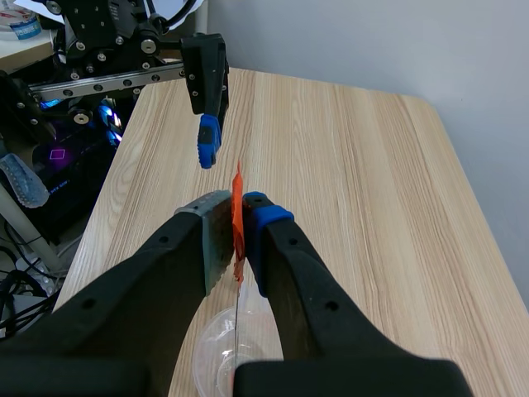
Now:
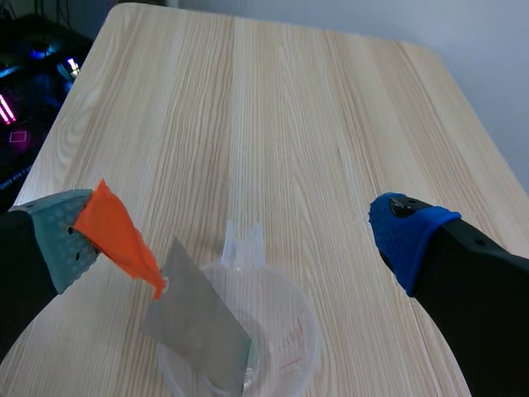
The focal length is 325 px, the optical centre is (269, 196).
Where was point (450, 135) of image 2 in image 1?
[436, 189]
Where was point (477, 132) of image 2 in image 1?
[462, 186]
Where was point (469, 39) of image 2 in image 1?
[463, 97]
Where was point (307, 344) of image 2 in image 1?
hidden
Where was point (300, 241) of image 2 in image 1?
hidden
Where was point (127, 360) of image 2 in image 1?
hidden
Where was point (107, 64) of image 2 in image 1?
[148, 120]
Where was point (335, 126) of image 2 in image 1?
[336, 179]
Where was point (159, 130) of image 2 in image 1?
[190, 181]
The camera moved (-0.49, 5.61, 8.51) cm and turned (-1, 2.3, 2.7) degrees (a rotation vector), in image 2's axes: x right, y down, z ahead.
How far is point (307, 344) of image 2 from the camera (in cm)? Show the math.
Same point in image 1: hidden, so can't triangulate
Estimated depth ≈ 19.7 cm
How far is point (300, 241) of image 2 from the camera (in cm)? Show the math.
Same point in image 1: hidden, so can't triangulate
Estimated depth ≈ 33.1 cm
